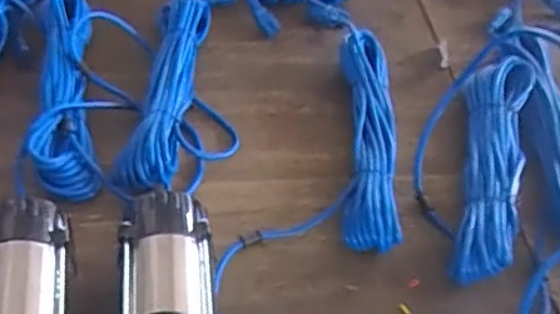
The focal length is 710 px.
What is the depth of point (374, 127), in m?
0.823
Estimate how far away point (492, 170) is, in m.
0.803
